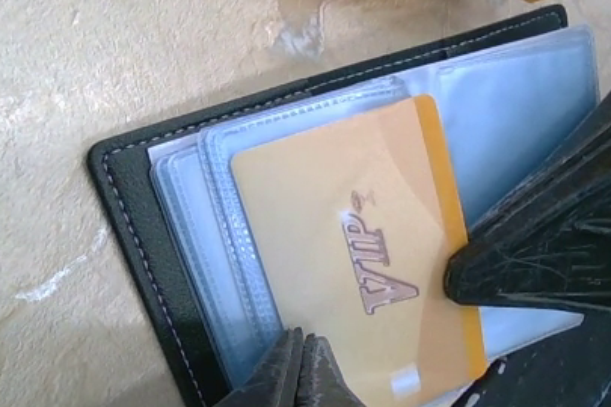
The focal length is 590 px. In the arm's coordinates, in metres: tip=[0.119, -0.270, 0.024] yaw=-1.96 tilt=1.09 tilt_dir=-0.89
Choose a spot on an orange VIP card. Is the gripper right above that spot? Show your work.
Orange VIP card: pixel (347, 240)
Going straight down, the gripper lands at: (266, 344)
Gap right in the picture ~ 0.008 m
Gap up in the picture ~ 0.028 m
Picture right, in the arm's axes = (cos(yaw), sin(yaw)) = (cos(-1.96), sin(-1.96)) = (-0.379, -0.925)
Picture up, in the arm's axes = (-sin(yaw), cos(yaw)) = (0.925, -0.379)
Move = gap right * picture right + gap up * picture up = 0.008 * (-0.379, -0.925) + 0.028 * (0.925, -0.379) = (0.023, -0.018) m
New position = tip + move = (0.119, -0.270) + (0.023, -0.018) = (0.142, -0.288) m
Length of the move = sqrt(0.023**2 + (-0.018)**2) = 0.029 m
Lined up (within 0.02 m)? 0.029 >= 0.02, so no
